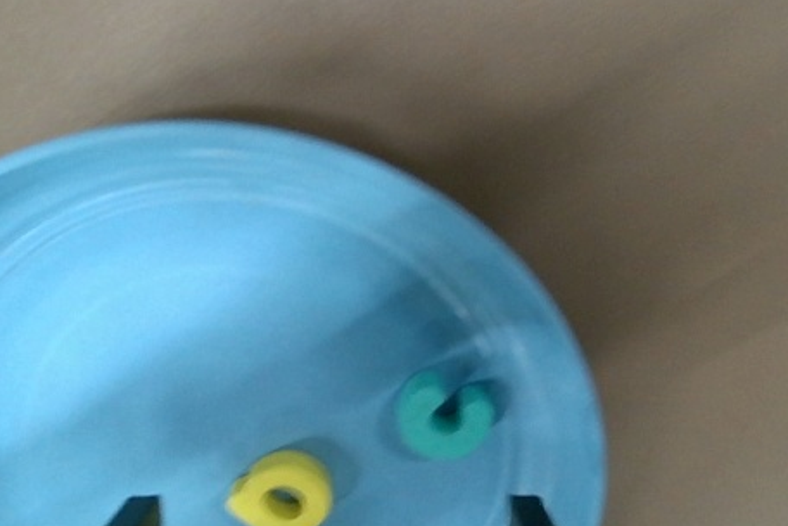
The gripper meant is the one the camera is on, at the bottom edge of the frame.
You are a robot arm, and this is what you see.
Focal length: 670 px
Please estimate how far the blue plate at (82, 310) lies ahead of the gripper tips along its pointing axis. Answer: 0.011 m
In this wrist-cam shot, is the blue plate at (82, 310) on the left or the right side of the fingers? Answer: left
